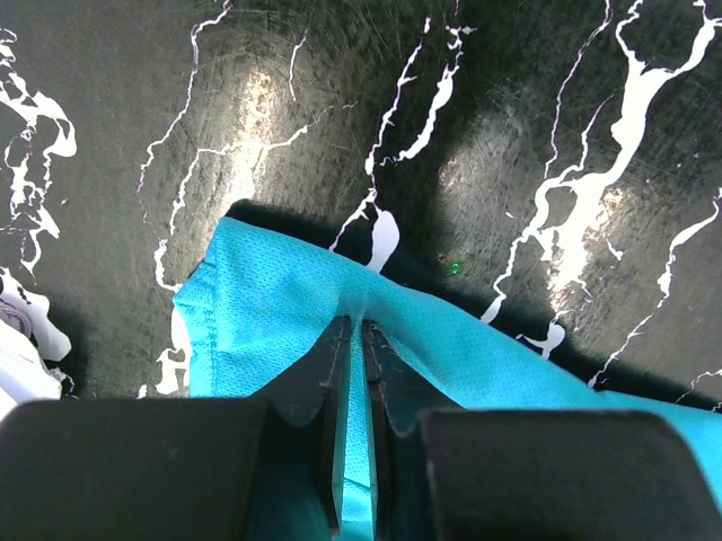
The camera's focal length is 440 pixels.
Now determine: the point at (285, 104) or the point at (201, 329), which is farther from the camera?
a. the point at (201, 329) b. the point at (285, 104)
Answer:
a
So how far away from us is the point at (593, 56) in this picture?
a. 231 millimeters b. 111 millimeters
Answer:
b
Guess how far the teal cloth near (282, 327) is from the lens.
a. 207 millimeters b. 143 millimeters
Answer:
b
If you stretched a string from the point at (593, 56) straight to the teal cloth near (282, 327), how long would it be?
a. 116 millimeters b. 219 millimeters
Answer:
a
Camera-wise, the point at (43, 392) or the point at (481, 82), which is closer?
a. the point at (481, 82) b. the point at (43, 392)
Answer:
a
